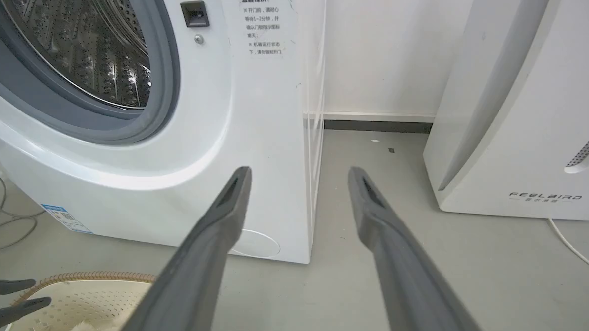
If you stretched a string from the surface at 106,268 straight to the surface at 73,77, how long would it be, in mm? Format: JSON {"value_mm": 420}
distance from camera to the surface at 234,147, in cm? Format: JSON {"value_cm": 30.5}
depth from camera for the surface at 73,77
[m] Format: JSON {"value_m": 0.423}
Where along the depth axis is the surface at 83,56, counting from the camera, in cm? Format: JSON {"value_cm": 54.4}
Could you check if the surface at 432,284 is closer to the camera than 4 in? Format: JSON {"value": true}
